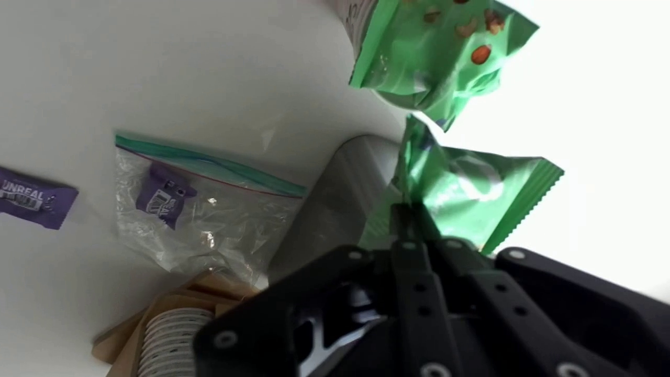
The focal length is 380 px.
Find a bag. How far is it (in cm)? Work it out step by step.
Position in the image: (205, 210)
Edge pixels: (116, 197), (284, 232)
Apparent size = √((284 - 116)² + (232 - 197)²) = 172 px
Physical size ≈ 17.3 cm
Depth = focal length · physical size / apparent size = 380 · 17.3 / 172 = 38.2 cm
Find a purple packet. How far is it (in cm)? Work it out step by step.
Position in the image: (38, 200)
Edge pixels: (27, 220), (39, 179)
Apparent size = √((39 - 27)² + (220 - 179)²) = 43 px
Physical size ≈ 3.9 cm
Depth = focal length · physical size / apparent size = 380 · 3.9 / 43 = 34.5 cm
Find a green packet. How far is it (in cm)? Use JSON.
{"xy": [480, 189], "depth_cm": 16.0}
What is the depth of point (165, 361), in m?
0.391
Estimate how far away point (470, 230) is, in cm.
17.0
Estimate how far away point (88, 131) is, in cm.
33.3
